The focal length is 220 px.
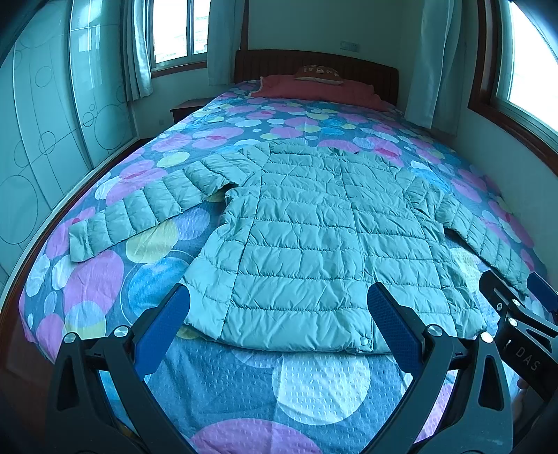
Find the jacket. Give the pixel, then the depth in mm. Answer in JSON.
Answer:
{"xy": [314, 238], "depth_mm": 331}

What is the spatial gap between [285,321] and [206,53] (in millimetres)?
2347

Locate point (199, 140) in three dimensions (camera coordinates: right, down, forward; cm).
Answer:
(-27.2, -29.1, 66.1)

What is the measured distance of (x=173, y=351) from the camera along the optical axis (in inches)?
8.05

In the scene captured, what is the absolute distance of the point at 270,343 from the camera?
208mm

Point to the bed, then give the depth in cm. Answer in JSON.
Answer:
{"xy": [314, 383], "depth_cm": 18.5}

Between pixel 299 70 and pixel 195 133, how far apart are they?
1.089 m

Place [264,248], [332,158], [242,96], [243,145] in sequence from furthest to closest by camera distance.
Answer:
[242,96], [243,145], [332,158], [264,248]

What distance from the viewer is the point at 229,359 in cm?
20.3

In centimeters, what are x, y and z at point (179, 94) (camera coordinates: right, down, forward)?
(-102.3, -134.6, 173.0)

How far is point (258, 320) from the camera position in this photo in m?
0.230

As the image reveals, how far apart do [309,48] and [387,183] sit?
5.640ft

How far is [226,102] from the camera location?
1133 mm

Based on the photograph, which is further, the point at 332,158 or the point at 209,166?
the point at 332,158

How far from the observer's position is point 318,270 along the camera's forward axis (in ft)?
0.945

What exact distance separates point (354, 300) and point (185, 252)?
26.1 centimetres

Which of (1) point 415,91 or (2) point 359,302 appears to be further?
(1) point 415,91

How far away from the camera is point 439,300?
24.9cm

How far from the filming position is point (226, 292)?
0.262 metres

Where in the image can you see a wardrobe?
(53, 122)
